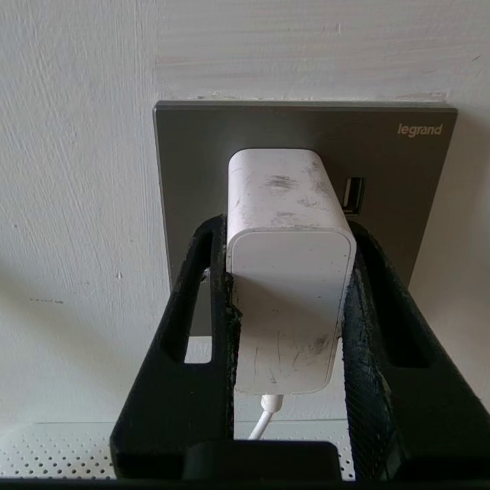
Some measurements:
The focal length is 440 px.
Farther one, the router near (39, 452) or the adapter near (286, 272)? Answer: The router.
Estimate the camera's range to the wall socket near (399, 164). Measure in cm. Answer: 13.8 cm.
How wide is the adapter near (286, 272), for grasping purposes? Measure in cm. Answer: 2.9 cm.
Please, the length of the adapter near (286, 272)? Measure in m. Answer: 0.070 m.
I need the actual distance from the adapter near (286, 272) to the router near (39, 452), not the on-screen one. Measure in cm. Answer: 16.1 cm.
